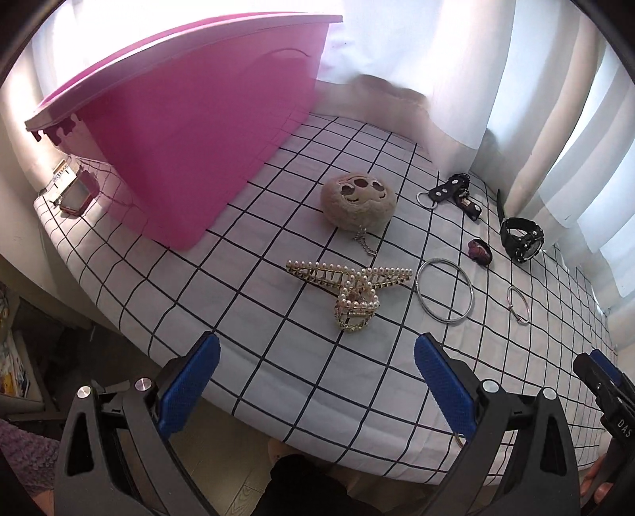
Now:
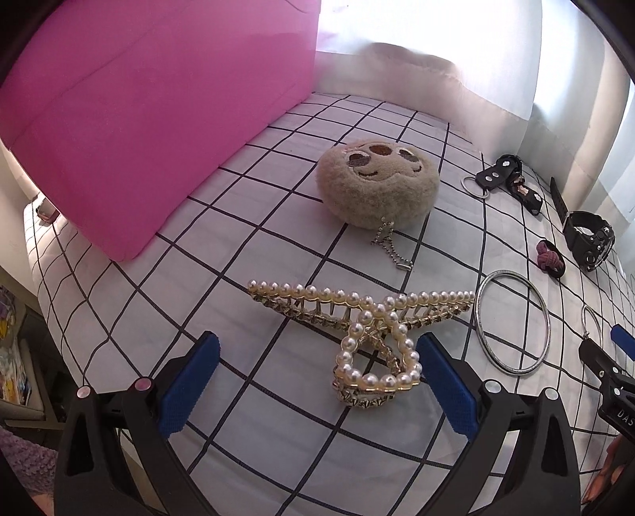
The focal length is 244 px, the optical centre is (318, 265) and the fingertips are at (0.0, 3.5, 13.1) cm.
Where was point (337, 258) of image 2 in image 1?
[332, 248]
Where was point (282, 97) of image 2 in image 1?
[288, 121]
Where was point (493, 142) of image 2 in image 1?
[449, 163]
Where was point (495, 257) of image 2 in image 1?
[434, 250]
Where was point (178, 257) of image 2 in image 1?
[228, 246]
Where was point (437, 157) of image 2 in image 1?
[401, 177]
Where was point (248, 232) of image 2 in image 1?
[276, 231]
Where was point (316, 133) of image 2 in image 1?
[314, 156]
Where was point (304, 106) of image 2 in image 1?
[304, 128]
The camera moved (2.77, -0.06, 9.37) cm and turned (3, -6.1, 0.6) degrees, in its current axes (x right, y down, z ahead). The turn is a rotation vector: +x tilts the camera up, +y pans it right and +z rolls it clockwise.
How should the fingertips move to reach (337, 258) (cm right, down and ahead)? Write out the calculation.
In image 1: (332, 248)
Lens distortion: small
With the camera's turn undone = (332, 248) rotated by (-3, 6.1, -0.6) degrees = (358, 260)
Shift in x = 358 - 337 = 21 px
Pixels from centre = 358 - 318 = 40 px
Depth = (focal length · move right - pixels from centre · move ahead) / shift = (244 · 2.77 - 40 · 9.37) / 21 = (675.88 - 374.8) / 21 = 301.08 / 21 = 14.3 cm
Right of the camera = (x - centre x) · depth / focal length = (337 - 318) · 14.3 / 244 = 1.1 cm
Down from the camera = (y - centre y) · depth / focal length = (258 - 265) · 14.3 / 244 = -0.4 cm
From the fingertips = (right, down, depth) - fingertips = (1.1, -0.4, 14.3) - (0.0, 3.5, 13.1) = (1.1, -3.9, 1.2) cm
Between the fingers? no
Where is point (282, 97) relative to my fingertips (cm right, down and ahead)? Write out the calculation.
In image 1: (288, 121)
Lens distortion: too large to triangulate
Estimated depth ≈ 20.9 cm
Right of the camera ≈ -3.7 cm
Down from the camera ≈ -17.6 cm
From the fingertips = (right, down, depth) - fingertips = (-3.7, -17.6, 20.9) - (0.0, 3.5, 13.1) = (-3.7, -21.1, 7.8) cm
Between the fingers? no
